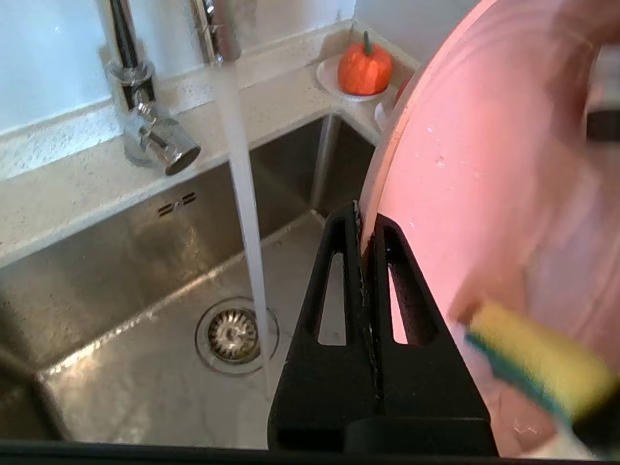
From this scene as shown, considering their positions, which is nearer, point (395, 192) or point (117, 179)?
point (395, 192)

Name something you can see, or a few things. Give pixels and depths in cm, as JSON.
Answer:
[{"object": "small orange pumpkin", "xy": [363, 68], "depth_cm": 57.7}, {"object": "drain strainer", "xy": [234, 332], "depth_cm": 63.6}]

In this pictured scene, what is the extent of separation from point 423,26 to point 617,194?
45.5 centimetres

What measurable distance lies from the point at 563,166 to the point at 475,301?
0.073m

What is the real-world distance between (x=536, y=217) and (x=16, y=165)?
1.612 feet

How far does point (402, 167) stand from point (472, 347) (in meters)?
0.092

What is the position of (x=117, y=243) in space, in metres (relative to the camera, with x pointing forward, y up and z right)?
(0.497, -0.013, -0.224)

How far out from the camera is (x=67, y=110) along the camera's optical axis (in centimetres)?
45.8

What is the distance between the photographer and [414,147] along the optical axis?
145 mm

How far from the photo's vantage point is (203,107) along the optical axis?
56.1 cm

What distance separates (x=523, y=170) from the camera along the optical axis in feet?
0.594

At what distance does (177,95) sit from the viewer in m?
0.531

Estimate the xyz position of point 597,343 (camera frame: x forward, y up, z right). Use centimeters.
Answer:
(20.2, -5.4, 14.0)

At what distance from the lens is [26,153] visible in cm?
45.1

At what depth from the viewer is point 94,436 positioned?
0.532 m

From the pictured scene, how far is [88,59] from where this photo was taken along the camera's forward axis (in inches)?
17.16

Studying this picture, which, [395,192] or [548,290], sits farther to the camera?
[548,290]

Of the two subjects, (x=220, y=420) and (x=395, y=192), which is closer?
(x=395, y=192)
